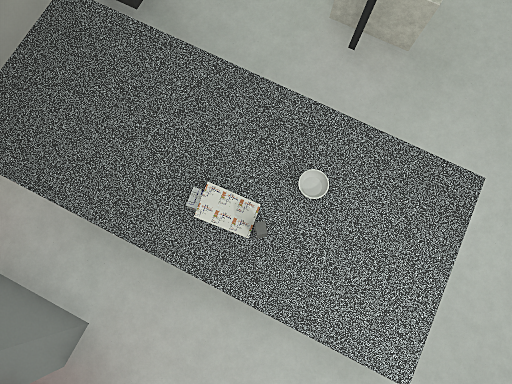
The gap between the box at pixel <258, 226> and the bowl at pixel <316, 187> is 7 in.
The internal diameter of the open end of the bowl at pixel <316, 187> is 4 in.
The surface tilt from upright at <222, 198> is 67 deg.
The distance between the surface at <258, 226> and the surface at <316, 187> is 11 in.
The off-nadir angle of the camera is 13 deg.
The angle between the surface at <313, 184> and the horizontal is 0 deg.
